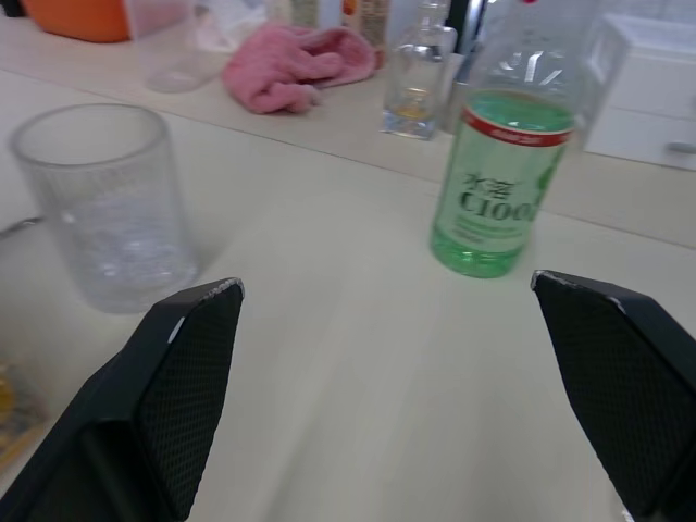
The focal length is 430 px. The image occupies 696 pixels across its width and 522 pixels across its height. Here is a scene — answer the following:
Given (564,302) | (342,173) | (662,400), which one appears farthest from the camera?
(342,173)

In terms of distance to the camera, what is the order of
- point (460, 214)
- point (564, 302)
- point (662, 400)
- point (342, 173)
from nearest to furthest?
point (662, 400), point (564, 302), point (460, 214), point (342, 173)

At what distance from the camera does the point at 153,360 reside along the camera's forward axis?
0.062m

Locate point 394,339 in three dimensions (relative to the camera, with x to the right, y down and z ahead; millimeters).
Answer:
(25, 47, 240)

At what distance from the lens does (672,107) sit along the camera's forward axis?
0.396m

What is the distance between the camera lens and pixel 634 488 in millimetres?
69

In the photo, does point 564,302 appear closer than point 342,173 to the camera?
Yes

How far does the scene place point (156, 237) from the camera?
223mm

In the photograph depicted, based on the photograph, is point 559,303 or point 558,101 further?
point 558,101

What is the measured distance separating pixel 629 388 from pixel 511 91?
0.633 feet

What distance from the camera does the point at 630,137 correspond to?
419 millimetres

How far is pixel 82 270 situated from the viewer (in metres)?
0.224

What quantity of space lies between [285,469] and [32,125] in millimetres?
198

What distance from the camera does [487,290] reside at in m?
0.276

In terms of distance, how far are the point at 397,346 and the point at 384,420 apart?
45 mm

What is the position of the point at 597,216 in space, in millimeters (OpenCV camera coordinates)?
(203, -32, 349)

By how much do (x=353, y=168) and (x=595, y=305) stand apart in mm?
320

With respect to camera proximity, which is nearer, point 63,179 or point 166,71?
point 63,179

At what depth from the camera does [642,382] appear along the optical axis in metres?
0.066

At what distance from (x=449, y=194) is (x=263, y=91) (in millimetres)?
271

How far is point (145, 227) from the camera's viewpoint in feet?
0.706

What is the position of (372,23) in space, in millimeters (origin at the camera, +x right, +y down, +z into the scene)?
(28, -297, 544)

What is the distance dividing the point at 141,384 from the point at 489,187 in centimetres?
22.5
